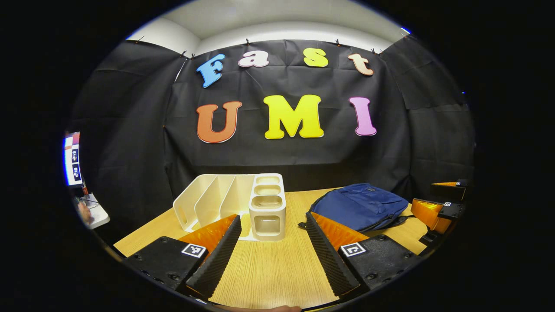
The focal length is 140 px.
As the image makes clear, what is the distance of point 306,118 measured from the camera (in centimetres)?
75.7

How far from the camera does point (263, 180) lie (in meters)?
0.499

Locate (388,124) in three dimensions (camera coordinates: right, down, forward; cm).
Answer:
(76.7, -26.7, 68.5)

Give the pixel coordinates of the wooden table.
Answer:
(269, 268)

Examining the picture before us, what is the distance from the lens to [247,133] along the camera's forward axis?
76.5 centimetres

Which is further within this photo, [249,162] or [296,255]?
[249,162]

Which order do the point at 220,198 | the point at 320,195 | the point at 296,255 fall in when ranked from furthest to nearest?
the point at 320,195 → the point at 220,198 → the point at 296,255

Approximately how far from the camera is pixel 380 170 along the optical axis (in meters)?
0.749

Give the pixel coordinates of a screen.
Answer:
[71, 157]

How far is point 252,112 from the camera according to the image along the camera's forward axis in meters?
0.761

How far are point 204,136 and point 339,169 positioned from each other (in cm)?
85.8

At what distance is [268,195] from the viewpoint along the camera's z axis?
1.309ft

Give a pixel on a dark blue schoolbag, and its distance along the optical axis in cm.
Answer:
[362, 206], 41.4 cm

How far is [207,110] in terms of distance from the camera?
755mm

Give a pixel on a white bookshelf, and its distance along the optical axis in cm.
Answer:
(217, 201), 47.7 cm

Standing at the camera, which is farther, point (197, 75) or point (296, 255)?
point (197, 75)

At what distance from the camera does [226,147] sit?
765mm

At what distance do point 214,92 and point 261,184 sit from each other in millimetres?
763

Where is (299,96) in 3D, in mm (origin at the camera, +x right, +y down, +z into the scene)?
(138, -427, 749)

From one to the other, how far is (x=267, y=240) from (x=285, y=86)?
88.2cm

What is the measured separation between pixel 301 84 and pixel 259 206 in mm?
811
